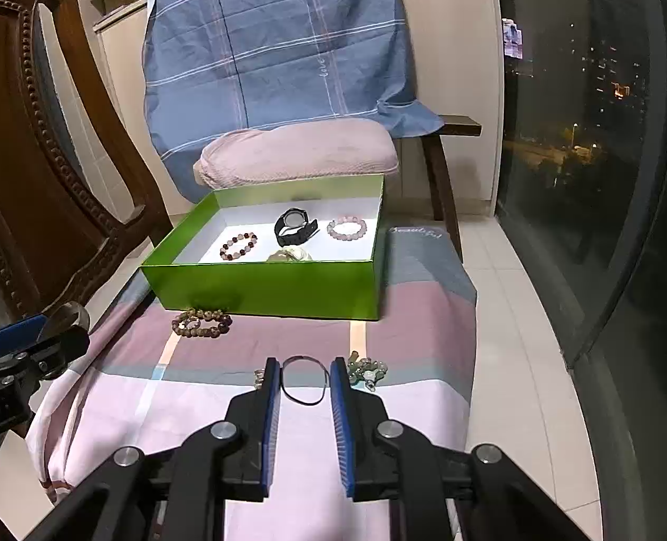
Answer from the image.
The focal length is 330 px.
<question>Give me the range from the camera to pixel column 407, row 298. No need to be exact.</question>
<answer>The image puts pixel column 407, row 298 at a depth of 0.33 m.</answer>
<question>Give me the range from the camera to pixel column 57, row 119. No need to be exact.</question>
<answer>The image puts pixel column 57, row 119 at a depth of 0.82 m.</answer>
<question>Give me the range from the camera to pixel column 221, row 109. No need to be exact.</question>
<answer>The image puts pixel column 221, row 109 at a depth of 0.95 m.</answer>
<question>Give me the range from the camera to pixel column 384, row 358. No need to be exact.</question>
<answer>The image puts pixel column 384, row 358 at a depth of 0.28 m.</answer>
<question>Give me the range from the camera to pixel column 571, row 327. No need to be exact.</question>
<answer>The image puts pixel column 571, row 327 at a depth of 0.68 m.</answer>
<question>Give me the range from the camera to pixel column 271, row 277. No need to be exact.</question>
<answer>The image puts pixel column 271, row 277 at a depth of 0.30 m.</answer>
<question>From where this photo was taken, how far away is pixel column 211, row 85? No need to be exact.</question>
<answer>The image puts pixel column 211, row 85 at a depth of 0.93 m.</answer>
